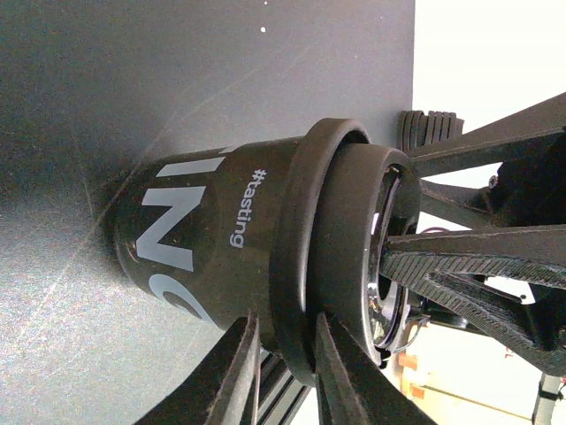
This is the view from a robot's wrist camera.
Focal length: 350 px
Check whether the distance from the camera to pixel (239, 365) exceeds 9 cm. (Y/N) N
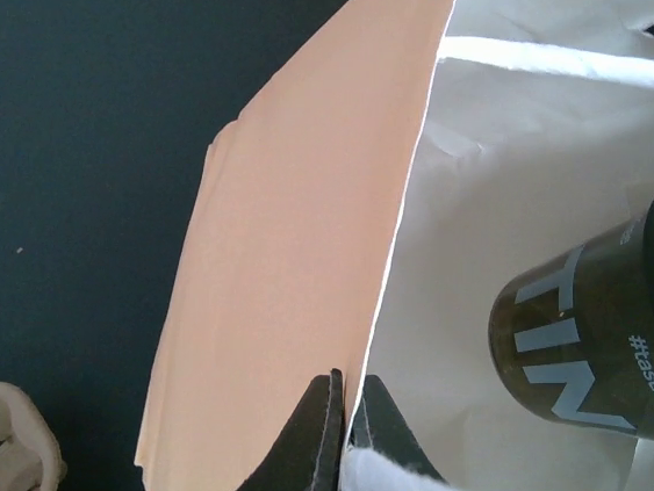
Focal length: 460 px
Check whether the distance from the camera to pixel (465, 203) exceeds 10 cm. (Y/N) Y
